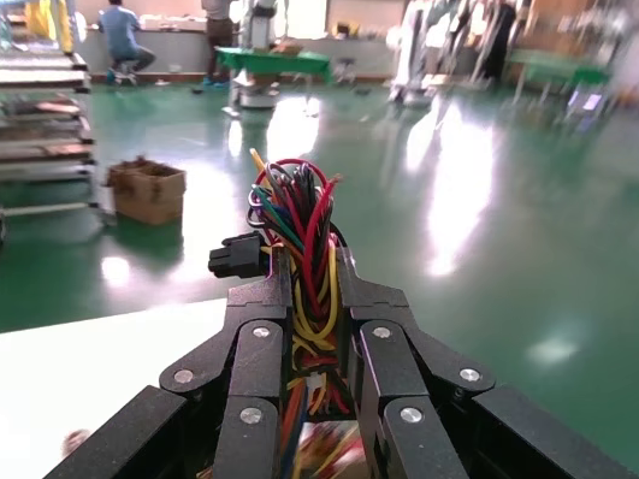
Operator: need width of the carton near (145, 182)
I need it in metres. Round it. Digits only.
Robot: 0.4
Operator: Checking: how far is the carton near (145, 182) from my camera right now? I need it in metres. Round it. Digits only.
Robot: 2.8
